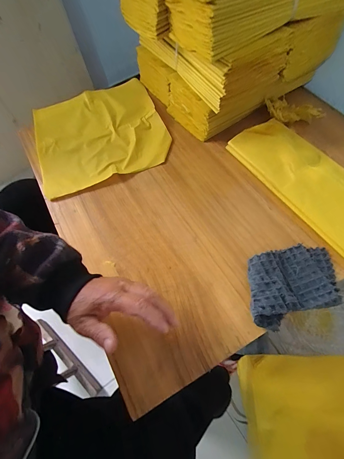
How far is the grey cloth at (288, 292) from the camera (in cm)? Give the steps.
Endpoints: (250, 298), (335, 274)
Physical size ≈ 13.6 cm
Size in the image = √((335 - 250)² + (298 - 274)²) = 88 px
Focal length ≈ 250 px
Distance = focal length × physical size / size in the image = 250 × 13.6 / 88 = 38.6 cm
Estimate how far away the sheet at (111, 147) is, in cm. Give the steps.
Endpoints: (39, 167), (165, 125)
Physical size ≈ 31.3 cm
Size in the image = √((165 - 39)² + (167 - 125)²) = 133 px
Distance = focal length × physical size / size in the image = 250 × 31.3 / 133 = 58.8 cm
